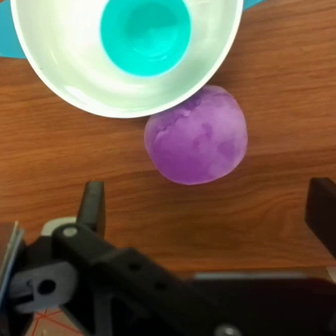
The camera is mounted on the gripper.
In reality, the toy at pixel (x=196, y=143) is 6.3 cm wide.
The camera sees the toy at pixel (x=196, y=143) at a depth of 22.1 cm.
